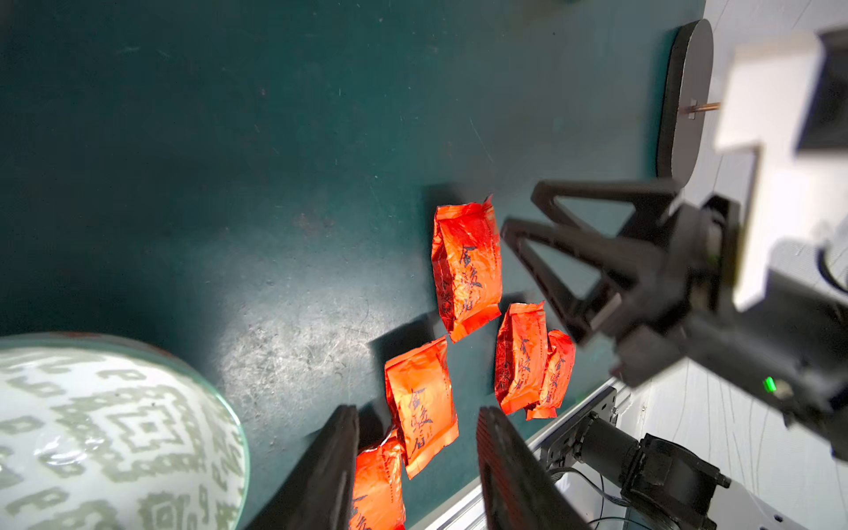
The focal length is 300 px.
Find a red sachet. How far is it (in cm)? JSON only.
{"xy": [467, 271], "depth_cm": 20.1}
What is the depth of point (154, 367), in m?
0.094
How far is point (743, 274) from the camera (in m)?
0.107
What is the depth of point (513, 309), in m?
0.274
